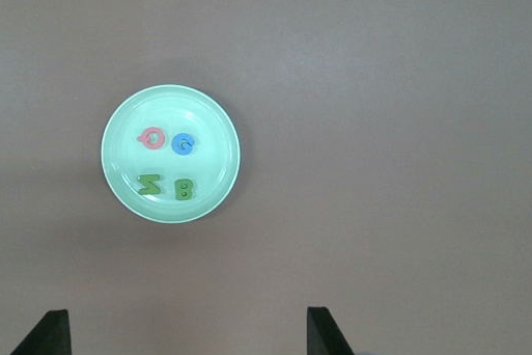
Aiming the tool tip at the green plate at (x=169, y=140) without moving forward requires 2.0 inches left and 2.0 inches up.
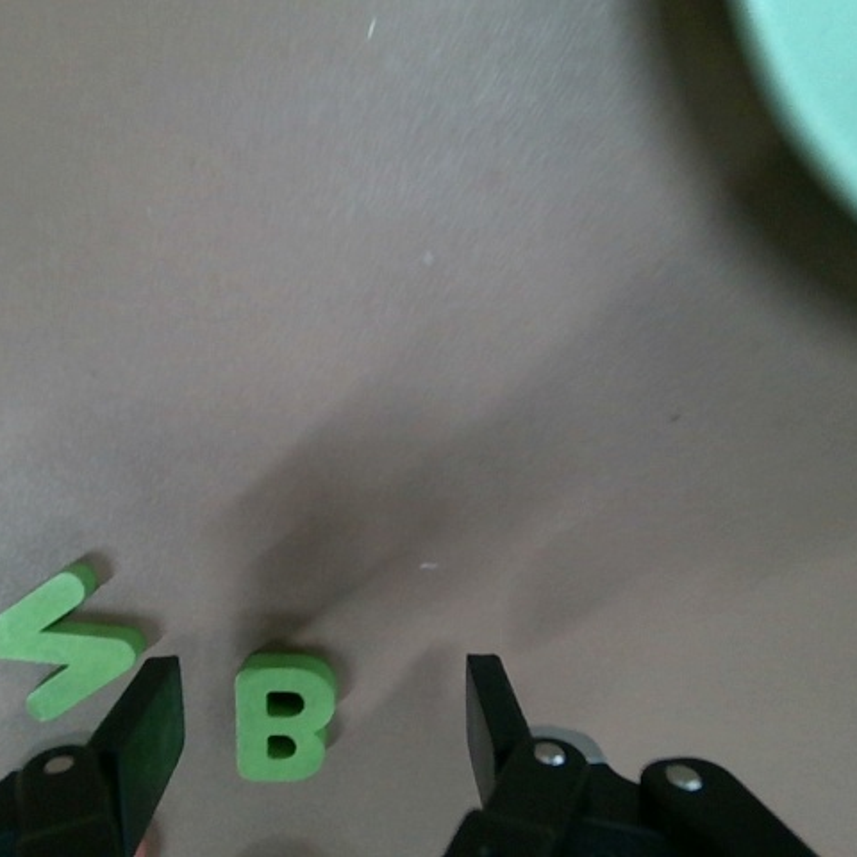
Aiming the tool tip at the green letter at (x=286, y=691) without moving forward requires 0.4 inches left and 0.2 inches down.
